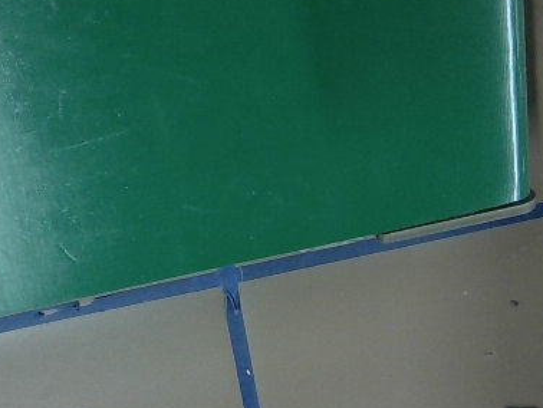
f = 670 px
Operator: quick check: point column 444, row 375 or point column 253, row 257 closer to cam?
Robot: point column 253, row 257
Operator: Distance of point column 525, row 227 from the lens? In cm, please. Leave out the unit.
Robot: 41.3
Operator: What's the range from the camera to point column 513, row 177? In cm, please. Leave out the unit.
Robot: 31.6
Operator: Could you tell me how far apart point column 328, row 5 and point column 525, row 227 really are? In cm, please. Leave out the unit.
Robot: 21.3
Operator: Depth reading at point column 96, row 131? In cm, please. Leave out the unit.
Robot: 28.0
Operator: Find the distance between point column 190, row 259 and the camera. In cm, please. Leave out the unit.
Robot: 30.6
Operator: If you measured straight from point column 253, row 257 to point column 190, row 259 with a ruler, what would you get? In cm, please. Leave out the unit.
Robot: 2.9
